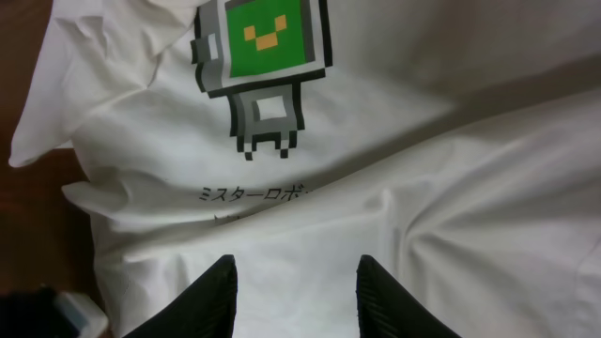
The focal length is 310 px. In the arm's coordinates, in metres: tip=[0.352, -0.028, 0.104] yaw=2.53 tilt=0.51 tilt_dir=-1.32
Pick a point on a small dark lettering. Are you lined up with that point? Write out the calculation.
Small dark lettering: at (250, 195)
Going straight down, the gripper lands at: (366, 204)
Gap right in the image ≈ -0.087 m
Gap up in the image ≈ -0.001 m
Image right, in the arm's axes = (cos(yaw), sin(yaw)) = (cos(2.53), sin(2.53)) = (-0.819, 0.574)
Image up, in the arm's axes = (-sin(yaw), cos(yaw)) = (-0.574, -0.819)
Move = gap right * image right + gap up * image up = -0.087 * (-0.819, 0.574) + (-0.001) * (-0.574, -0.819) = (0.072, -0.049) m
Target = tip + move = (0.352, -0.028) + (0.072, -0.049) = (0.424, -0.077) m
Length of the move = sqrt(0.072^2 + (-0.049)^2) = 0.087 m
Lined up (within 0.02 m)? 0.087 >= 0.02, so no
